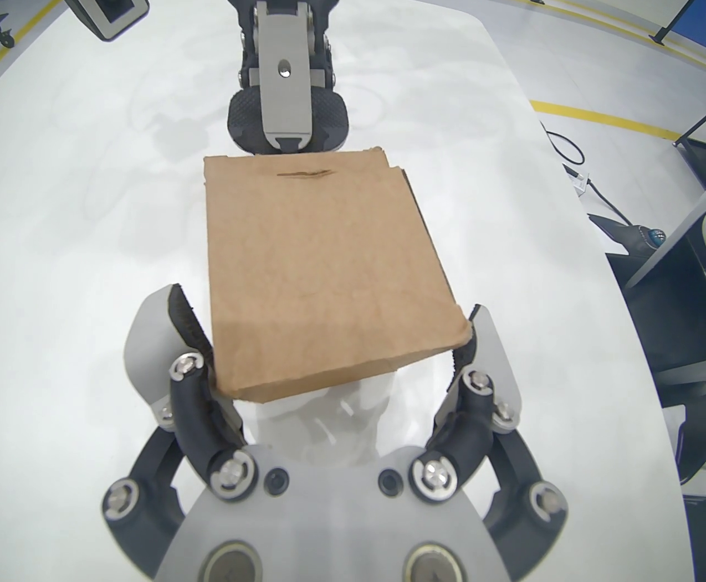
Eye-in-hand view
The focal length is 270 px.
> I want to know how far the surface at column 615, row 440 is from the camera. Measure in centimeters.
around 16.9 centimeters
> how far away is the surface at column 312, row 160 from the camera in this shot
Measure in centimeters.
around 11.9 centimeters
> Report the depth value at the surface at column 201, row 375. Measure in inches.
around 2.9 inches
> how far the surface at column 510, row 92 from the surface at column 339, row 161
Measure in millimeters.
around 351 millimeters
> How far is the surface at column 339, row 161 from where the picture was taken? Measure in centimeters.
around 12.0 centimeters
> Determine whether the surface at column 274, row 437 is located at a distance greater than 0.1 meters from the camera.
yep
